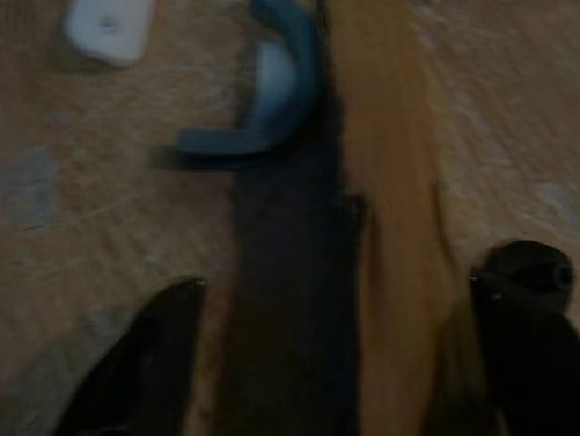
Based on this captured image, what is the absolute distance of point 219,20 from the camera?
15.8cm

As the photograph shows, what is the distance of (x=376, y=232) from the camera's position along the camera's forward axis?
0.098 m

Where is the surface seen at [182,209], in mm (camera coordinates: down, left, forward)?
(-2, 27, 122)

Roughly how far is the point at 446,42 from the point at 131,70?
0.101 metres

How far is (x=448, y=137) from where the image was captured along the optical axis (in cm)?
14.0

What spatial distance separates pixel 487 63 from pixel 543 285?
0.082m

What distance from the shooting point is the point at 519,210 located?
134mm

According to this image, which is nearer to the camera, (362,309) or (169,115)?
(362,309)

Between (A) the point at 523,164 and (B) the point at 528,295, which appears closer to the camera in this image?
(B) the point at 528,295

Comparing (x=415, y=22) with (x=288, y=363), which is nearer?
(x=288, y=363)

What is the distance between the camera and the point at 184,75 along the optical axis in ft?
0.480

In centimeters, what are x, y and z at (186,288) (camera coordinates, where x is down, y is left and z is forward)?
(1.5, 2.2, 10.2)

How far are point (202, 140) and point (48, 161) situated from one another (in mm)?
44

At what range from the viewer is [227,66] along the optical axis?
0.488 ft

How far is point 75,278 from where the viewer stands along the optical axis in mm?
117

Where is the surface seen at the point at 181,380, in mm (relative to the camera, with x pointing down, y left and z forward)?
(32, 21, 92)

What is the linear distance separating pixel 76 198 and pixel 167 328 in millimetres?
60

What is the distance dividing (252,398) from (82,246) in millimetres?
58

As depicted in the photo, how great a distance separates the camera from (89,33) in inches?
5.72

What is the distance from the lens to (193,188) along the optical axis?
0.123 meters

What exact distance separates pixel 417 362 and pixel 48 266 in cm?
9.2
